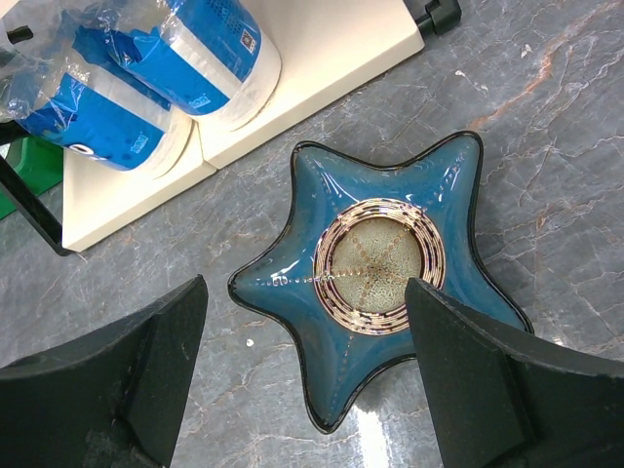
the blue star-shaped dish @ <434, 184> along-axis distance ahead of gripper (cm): 11.9
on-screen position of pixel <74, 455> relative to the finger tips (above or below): below
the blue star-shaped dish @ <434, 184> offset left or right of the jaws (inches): right: 3.6
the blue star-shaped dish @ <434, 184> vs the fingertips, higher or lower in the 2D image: higher
